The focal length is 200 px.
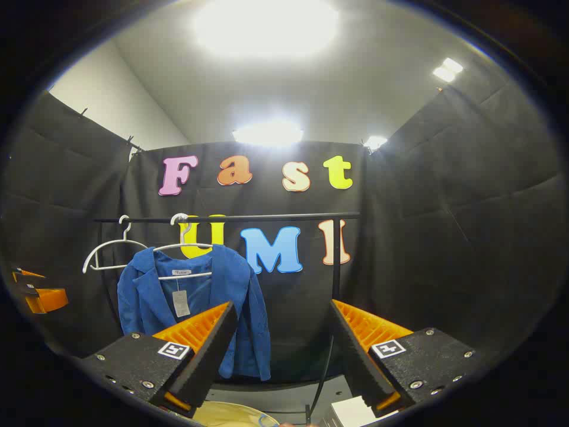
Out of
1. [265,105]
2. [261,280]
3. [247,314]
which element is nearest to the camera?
[247,314]

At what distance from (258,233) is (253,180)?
37.7 centimetres

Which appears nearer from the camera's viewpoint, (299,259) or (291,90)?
(299,259)

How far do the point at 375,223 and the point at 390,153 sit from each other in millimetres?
489

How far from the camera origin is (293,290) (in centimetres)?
98.7

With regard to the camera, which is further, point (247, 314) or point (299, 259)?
point (299, 259)

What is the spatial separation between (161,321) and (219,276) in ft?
0.717

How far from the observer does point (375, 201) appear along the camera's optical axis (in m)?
1.071

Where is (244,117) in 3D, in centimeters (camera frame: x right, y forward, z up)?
(-62.9, 261.0, 172.6)

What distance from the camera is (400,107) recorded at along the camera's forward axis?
2.065 metres

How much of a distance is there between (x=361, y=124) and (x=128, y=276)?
3.486m

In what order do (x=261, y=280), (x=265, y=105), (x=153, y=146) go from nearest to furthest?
(x=261, y=280) → (x=153, y=146) → (x=265, y=105)

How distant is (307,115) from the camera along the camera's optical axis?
8.452 feet

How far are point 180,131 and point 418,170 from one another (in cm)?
343.7

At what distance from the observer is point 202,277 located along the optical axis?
1.543 ft

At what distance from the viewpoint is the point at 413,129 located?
750 mm

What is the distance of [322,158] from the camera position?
4.065ft

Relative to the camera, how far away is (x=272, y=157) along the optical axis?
120.9 cm

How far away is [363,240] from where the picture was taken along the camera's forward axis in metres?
1.068

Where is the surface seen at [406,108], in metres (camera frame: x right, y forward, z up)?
(1.884, 2.038, 1.864)

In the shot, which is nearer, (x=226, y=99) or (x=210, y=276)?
(x=210, y=276)

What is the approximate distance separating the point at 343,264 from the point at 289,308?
1.383 feet

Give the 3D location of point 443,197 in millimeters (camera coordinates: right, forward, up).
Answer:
(644, 568, 80)
